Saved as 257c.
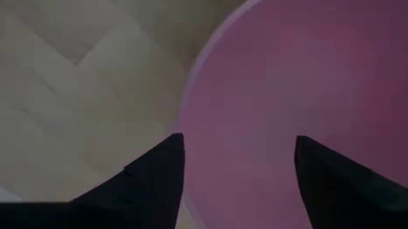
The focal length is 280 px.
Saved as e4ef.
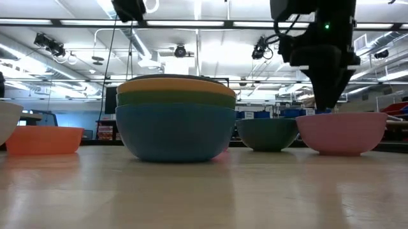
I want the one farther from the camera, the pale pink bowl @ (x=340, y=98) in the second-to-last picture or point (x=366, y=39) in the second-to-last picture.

the pale pink bowl @ (x=340, y=98) in the second-to-last picture

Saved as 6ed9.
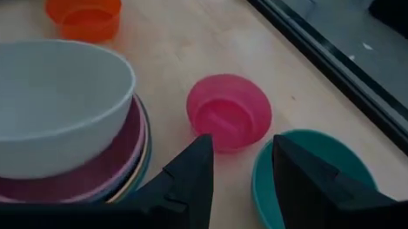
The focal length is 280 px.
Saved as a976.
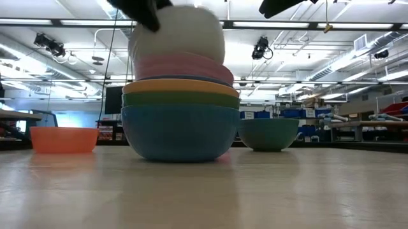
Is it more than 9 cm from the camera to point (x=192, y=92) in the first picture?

yes

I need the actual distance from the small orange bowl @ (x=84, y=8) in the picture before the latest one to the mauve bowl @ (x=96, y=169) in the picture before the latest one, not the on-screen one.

37.3 cm

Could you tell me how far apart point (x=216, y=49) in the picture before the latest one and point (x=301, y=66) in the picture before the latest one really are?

15.7 cm

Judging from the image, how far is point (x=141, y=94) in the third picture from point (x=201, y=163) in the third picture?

37.0 cm

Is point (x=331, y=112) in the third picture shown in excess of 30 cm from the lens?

yes

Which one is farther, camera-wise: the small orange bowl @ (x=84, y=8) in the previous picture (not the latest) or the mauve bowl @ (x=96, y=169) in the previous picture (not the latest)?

the small orange bowl

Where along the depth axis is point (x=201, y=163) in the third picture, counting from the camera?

8.0 cm

